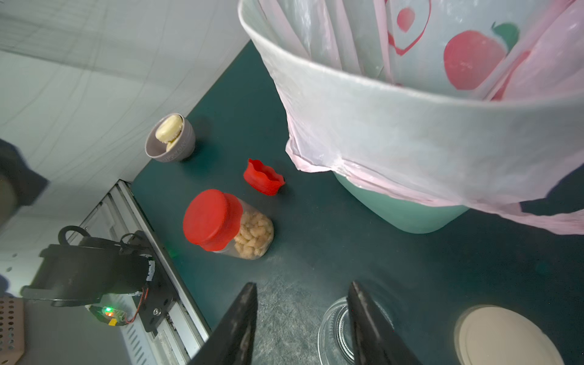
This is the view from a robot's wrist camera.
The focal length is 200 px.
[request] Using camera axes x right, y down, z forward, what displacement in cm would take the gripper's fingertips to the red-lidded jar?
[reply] (-8.9, 0.4, 15.3)
